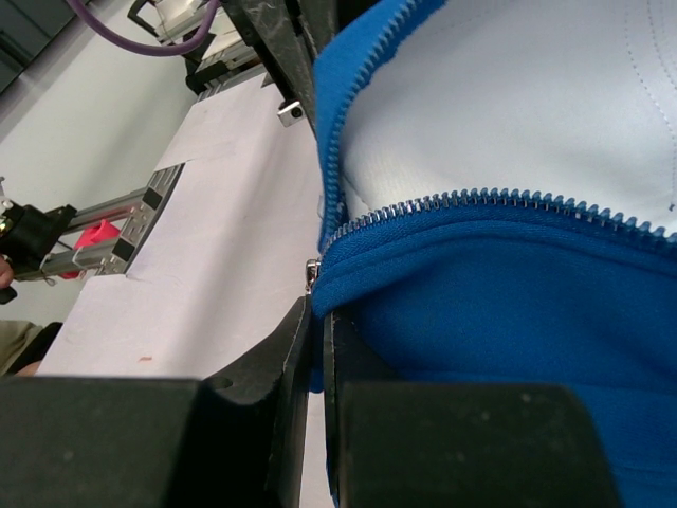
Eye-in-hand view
Operator: How far off is the spot at x=10, y=252 from whoever took this picture (centimeters)? Answer in a sentence.
Robot: Relative to the camera, the spot at x=10, y=252 sits at a depth of 82.5 centimetres.
Operator: How far off is the spot at x=150, y=62 from whoever took this picture (centimeters)? Answer in a sentence.
Robot: Relative to the camera, the spot at x=150, y=62 sits at a depth of 239.9 centimetres.
Operator: How far off is the spot at x=154, y=71 from whoever took this picture (centimeters)? Answer in a sentence.
Robot: Relative to the camera, the spot at x=154, y=71 sits at a depth of 242.0 centimetres.
Operator: How far off is the spot at x=66, y=141 from whoever took this picture (centimeters)? Answer in a sentence.
Robot: Relative to the camera, the spot at x=66, y=141 sits at a depth of 201.7 centimetres.
Operator: How far off is the spot at x=230, y=165 from whoever took this picture (centimeters)? Answer in a sentence.
Robot: Relative to the camera, the spot at x=230, y=165 sits at a depth of 68.3 centimetres.
